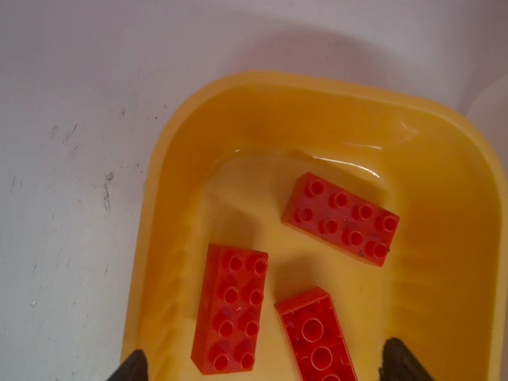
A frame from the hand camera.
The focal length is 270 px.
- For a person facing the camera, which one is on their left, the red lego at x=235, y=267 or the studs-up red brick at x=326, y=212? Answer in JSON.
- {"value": "the studs-up red brick"}
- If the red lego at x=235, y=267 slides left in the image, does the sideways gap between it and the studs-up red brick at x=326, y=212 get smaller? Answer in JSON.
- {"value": "no"}
